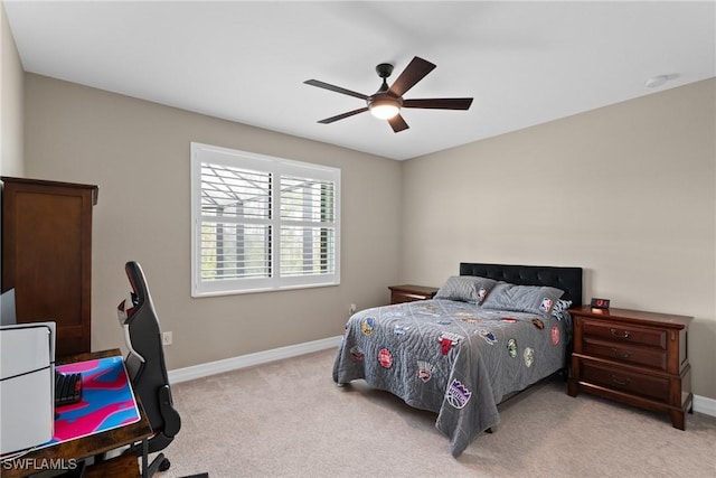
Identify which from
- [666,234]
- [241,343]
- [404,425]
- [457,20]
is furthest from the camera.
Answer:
[241,343]

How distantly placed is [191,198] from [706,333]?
4555 millimetres

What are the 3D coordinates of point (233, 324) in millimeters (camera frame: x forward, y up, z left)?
(3668, -887, 1301)

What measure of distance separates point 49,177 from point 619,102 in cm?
486

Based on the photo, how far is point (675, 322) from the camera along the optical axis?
255 cm

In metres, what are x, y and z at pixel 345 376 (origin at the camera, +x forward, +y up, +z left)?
(3.12, -1.22, 0.11)

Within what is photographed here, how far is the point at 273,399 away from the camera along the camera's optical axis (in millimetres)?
2947

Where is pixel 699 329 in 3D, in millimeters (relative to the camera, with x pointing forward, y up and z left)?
(2799, -721, -2720)

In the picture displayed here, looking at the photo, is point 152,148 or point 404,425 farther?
point 152,148

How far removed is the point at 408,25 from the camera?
6.82ft

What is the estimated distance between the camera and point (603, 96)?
3.07 metres

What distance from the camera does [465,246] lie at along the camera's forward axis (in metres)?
4.48

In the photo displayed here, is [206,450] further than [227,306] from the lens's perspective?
No

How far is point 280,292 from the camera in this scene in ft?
13.3

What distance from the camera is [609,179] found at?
3.29 meters

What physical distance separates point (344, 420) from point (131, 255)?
2291 millimetres

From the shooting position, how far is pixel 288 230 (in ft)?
13.6

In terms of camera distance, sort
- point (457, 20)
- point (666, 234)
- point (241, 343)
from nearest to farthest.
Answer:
1. point (457, 20)
2. point (666, 234)
3. point (241, 343)

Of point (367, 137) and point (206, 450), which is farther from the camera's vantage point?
point (367, 137)

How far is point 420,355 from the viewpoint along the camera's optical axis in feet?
8.40

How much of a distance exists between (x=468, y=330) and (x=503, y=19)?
6.56ft

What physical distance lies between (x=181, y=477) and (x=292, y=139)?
3.33 meters

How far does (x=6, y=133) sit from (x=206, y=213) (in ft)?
5.37
